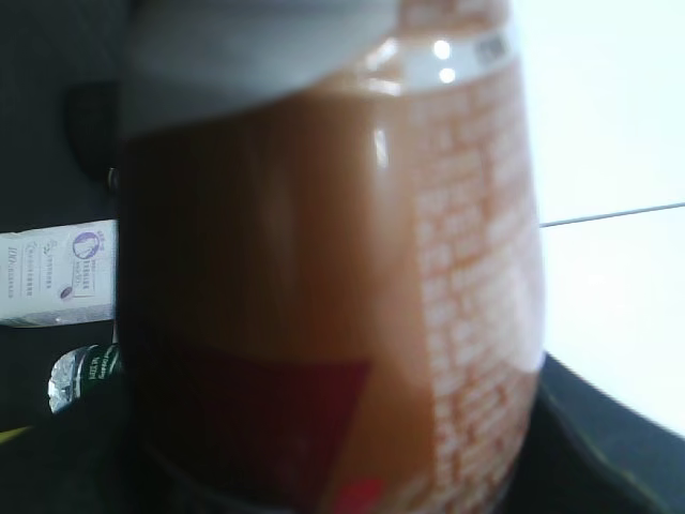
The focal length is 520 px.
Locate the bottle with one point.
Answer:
(331, 277)

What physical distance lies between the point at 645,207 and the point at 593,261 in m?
0.069

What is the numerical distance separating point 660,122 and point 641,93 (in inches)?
1.26

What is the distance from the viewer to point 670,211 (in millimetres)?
476

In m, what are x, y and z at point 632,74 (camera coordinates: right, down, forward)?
(0.269, -0.153, 0.496)

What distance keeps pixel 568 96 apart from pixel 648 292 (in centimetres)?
19.2

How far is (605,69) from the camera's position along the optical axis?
0.498m

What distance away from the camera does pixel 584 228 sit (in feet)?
1.582

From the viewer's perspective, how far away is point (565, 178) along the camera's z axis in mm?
490

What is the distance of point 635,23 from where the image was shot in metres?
0.504

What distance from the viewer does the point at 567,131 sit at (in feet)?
1.617

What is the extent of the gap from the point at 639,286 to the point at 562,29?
25.0 centimetres

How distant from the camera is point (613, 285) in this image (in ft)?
1.560

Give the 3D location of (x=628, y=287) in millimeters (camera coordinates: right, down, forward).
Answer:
(254, 45, 474)

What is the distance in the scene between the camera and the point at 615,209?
1.583 ft
